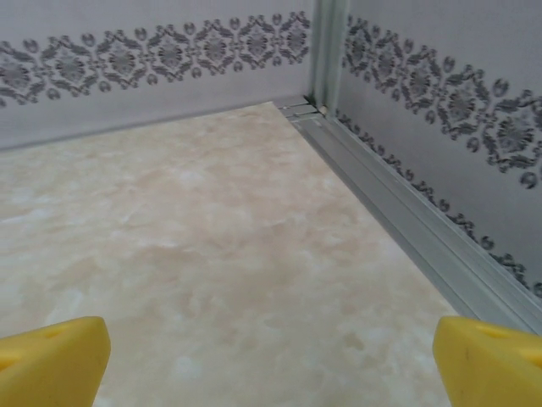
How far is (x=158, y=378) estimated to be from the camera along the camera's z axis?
0.200 metres

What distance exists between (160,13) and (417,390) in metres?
0.424

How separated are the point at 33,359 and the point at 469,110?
0.342 m

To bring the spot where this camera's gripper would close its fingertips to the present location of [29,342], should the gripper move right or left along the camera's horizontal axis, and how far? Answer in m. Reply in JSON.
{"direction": "left", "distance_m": 0.055}

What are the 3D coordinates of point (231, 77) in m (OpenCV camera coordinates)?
(-0.053, -0.172, 0.442)

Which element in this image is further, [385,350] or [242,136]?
[242,136]

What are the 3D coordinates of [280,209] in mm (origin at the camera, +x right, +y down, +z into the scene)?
(9, 2, 313)

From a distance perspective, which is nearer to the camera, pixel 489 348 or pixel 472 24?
pixel 489 348

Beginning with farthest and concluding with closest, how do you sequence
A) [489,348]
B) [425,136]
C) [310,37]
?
[310,37] > [425,136] > [489,348]

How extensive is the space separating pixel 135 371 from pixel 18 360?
15.5 centimetres

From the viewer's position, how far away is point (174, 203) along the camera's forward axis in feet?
1.034

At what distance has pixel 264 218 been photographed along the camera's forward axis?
0.304 m

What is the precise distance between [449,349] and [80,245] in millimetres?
277

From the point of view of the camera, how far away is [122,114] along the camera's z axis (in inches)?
16.51

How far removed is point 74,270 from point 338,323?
20.3cm

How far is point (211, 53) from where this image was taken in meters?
0.414

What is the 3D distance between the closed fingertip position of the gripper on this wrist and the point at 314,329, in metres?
0.144

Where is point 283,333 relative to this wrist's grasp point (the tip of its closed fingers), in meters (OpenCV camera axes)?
(0.007, 0.050, 0.130)

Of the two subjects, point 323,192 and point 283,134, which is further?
point 283,134

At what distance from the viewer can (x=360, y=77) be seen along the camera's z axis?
420mm

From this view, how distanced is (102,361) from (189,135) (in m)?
0.342

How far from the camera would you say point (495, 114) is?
0.900 ft

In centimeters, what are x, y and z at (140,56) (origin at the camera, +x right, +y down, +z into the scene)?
(-15.3, -17.6, 38.6)

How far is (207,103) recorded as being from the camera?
1.484ft

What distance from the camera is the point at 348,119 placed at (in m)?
0.465

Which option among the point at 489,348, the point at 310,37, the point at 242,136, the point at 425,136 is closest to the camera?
the point at 489,348

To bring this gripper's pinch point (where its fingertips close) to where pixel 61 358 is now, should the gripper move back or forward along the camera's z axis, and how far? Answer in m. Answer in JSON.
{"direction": "back", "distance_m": 0.020}
